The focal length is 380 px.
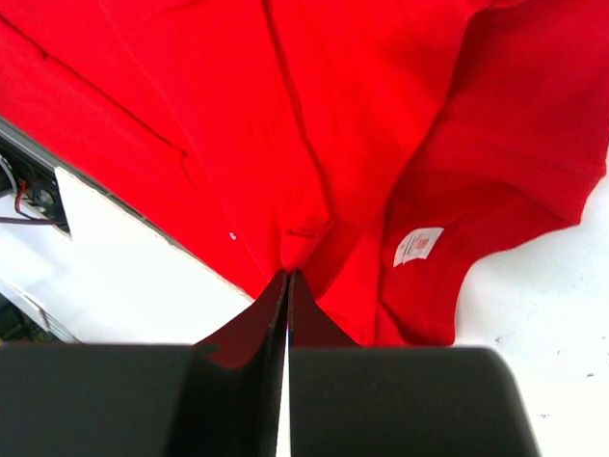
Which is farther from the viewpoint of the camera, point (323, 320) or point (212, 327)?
point (212, 327)

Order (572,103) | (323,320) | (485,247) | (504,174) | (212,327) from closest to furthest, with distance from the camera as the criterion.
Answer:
(323,320) < (572,103) < (504,174) < (485,247) < (212,327)

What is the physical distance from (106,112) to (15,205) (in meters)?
0.316

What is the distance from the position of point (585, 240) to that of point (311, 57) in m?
0.166

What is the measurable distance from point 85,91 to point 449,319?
0.347 metres

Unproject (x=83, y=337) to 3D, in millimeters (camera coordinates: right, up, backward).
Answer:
(-444, -220, -748)

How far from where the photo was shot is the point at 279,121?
19.8cm

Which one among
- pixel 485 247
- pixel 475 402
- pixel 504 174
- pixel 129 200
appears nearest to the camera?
pixel 475 402

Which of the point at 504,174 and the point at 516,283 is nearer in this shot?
the point at 504,174

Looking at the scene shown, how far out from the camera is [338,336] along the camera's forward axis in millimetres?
83

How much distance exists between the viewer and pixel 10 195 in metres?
0.525

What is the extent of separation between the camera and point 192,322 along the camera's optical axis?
1.494ft

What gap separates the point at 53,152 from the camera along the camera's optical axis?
0.408 meters

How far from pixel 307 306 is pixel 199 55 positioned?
0.501ft

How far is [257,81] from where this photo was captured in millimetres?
194

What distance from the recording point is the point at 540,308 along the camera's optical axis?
0.222 metres

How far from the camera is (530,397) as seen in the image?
0.860ft

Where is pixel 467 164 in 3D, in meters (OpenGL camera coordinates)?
(0.082, 0.032, -0.189)

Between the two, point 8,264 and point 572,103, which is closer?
point 572,103

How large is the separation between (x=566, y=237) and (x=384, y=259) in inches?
3.95

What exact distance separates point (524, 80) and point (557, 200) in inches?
2.24

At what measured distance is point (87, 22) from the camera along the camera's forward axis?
0.281m

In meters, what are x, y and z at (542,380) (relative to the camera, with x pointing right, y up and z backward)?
(0.160, -0.102, -0.249)
